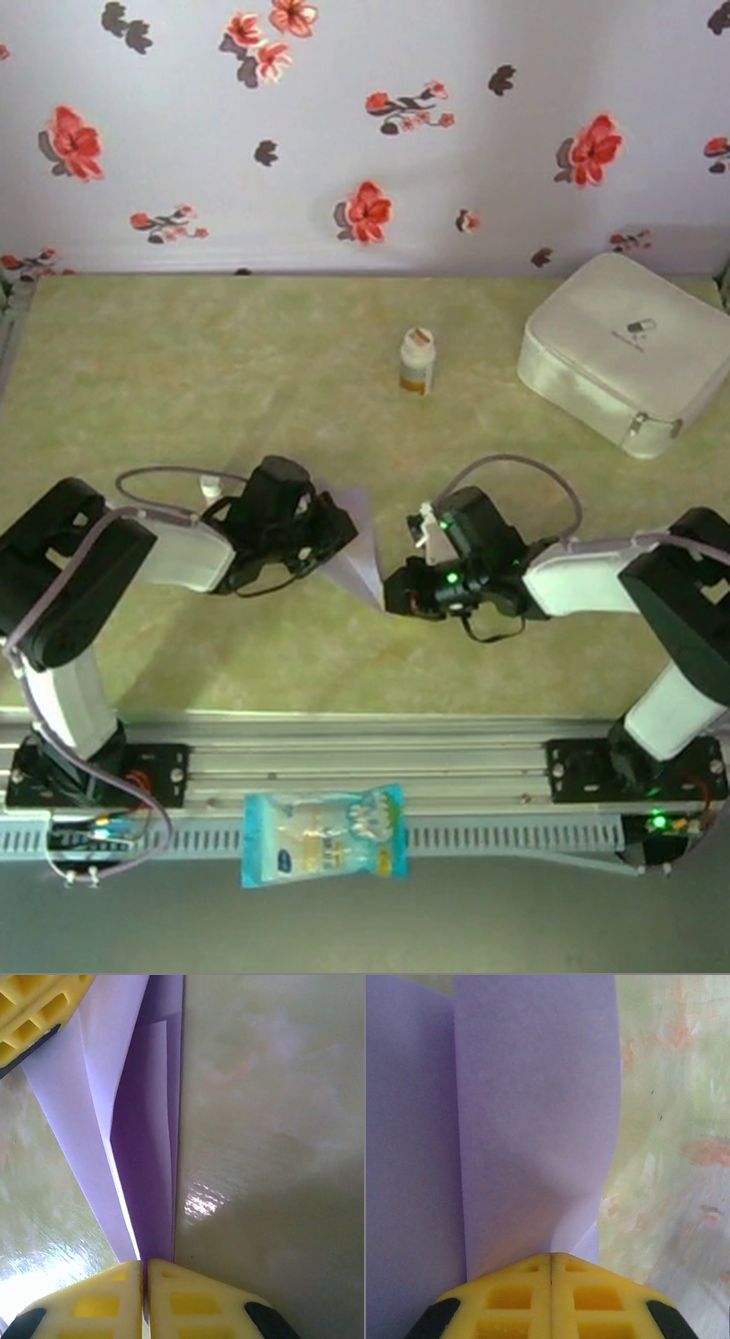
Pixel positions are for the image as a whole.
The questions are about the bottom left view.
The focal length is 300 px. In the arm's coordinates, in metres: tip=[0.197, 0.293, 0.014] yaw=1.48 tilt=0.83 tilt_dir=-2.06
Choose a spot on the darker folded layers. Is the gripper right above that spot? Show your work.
Darker folded layers: at (148, 1134)
Spot straight below the gripper: (154, 1267)
Error right in the image ≈ 0.002 m
Error up in the image ≈ 0.043 m
Image right, in the arm's axes = (cos(yaw), sin(yaw)) = (cos(1.48), sin(1.48)) = (0.091, 0.996)
Image up, in the arm's axes = (-sin(yaw), cos(yaw)) = (-0.996, 0.091)
Move = error right × image right + error up × image up = 0.002 × (0.091, 0.996) + 0.043 × (-0.996, 0.091) = (-0.043, 0.006) m
Target = tip + move = (0.197, 0.293) + (-0.043, 0.006) = (0.154, 0.299) m
Distance to move = √((-0.043)² + 0.006²) = 0.043 m
Lined up (within 0.02 m)? 0.043 ≥ 0.02, so no
